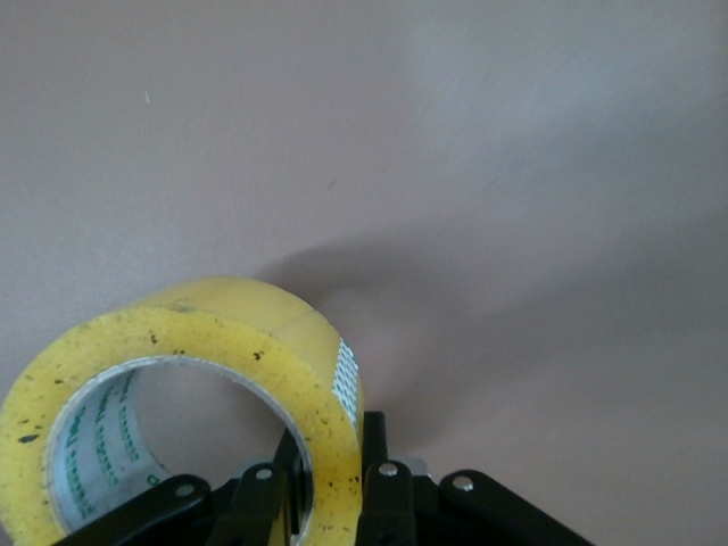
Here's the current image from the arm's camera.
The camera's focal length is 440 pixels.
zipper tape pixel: Can't see any zipper tape
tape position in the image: <182, 388>
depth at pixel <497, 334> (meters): 0.221
